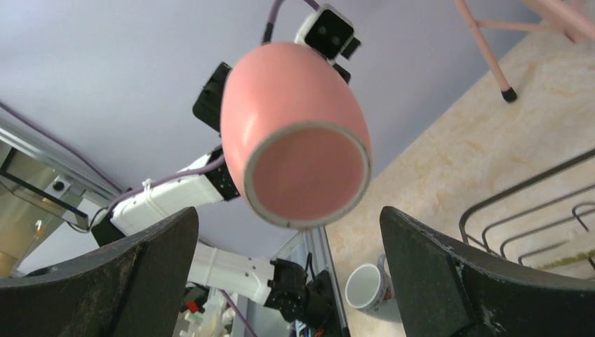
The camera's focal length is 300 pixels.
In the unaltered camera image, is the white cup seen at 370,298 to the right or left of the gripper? Right.
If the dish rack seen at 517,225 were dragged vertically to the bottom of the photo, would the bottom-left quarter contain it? No.
